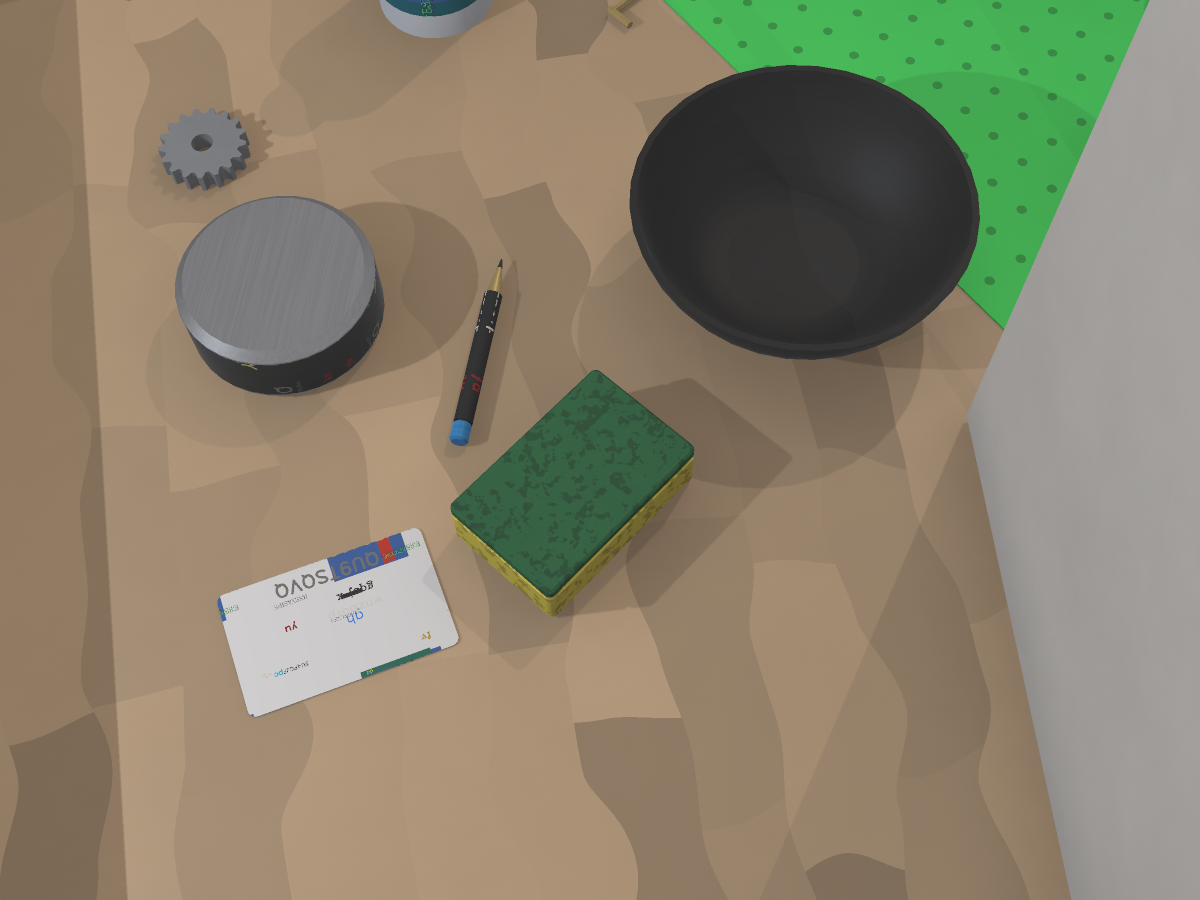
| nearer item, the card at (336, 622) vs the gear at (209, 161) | card |
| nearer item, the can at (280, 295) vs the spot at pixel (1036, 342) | spot at pixel (1036, 342) |
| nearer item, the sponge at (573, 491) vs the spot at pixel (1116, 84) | spot at pixel (1116, 84) |
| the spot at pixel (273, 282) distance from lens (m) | 0.621 |
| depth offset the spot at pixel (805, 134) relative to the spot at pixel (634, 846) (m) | 0.120 |
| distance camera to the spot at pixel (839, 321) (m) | 0.643 |
